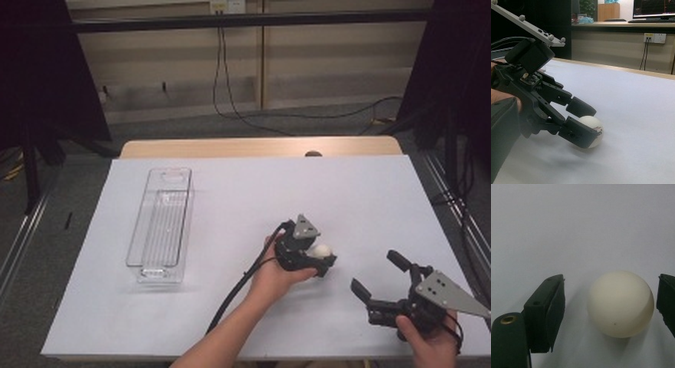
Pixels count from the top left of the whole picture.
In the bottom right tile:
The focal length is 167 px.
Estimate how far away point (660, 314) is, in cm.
12.5
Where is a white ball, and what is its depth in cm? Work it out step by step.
Pixel: (620, 303)
Edges: (587, 304), (654, 304)
Apparent size = 654 - 587 = 67 px
Actual size ≈ 3.7 cm
Distance from the camera = focal length * actual size / apparent size = 167 * 3.7 / 67 = 9.2 cm
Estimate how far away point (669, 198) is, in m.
0.238
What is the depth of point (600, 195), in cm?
22.0
